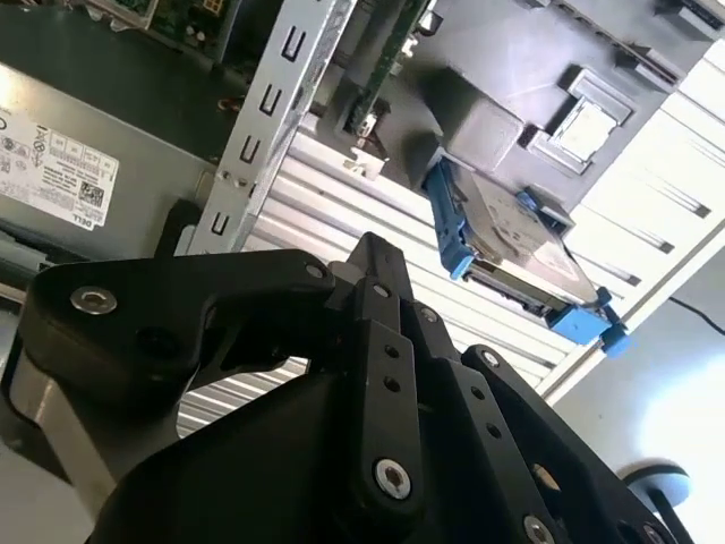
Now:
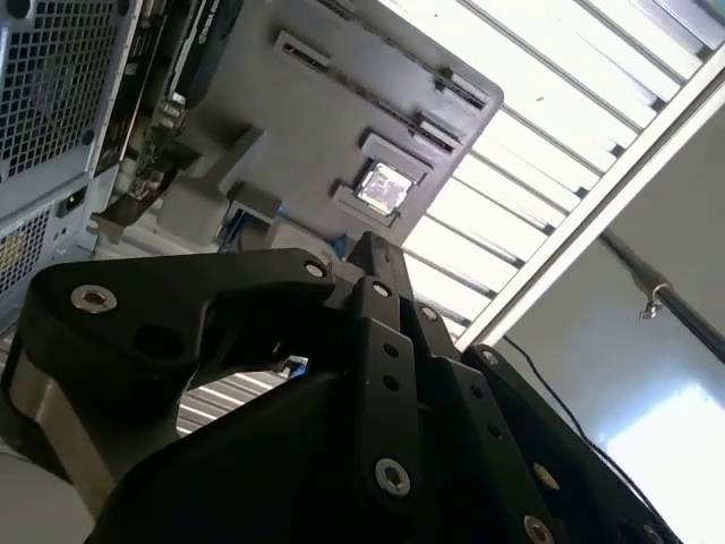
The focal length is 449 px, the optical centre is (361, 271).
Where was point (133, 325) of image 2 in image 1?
on the gripper
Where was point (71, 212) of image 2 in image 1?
hidden
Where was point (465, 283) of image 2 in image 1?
[635, 235]
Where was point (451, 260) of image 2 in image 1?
[631, 211]
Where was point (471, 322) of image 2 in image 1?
[640, 279]
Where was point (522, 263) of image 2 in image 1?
[707, 211]
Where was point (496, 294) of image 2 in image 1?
[672, 247]
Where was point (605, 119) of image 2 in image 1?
out of view
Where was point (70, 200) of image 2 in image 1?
hidden
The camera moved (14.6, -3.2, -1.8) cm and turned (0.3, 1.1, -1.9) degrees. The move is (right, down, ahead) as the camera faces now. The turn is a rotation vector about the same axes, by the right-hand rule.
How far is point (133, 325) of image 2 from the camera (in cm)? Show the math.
Same point in image 1: it moves with the camera, so can't triangulate
Depth ~ 7.0 cm
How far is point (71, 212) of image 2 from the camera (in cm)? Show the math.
Same point in image 1: hidden, so can't triangulate
Depth ~ 34.7 cm
